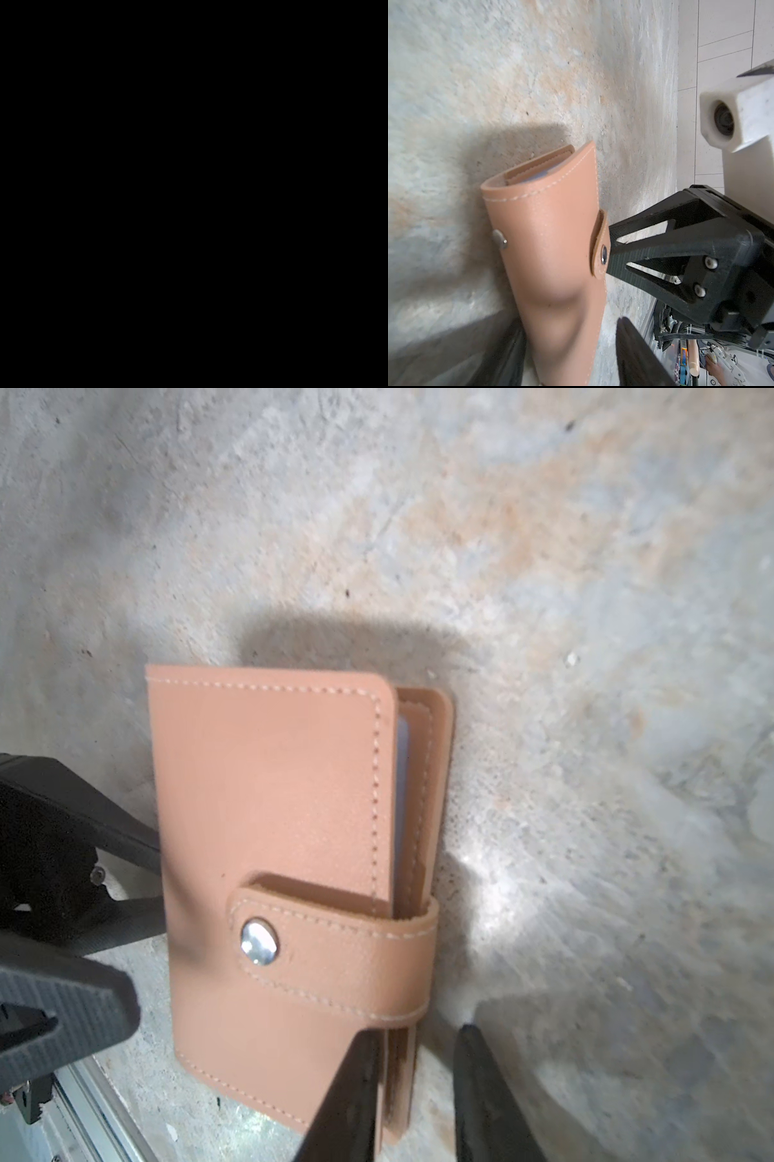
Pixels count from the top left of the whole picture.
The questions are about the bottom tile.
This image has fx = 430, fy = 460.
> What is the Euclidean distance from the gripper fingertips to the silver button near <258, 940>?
3.9 centimetres
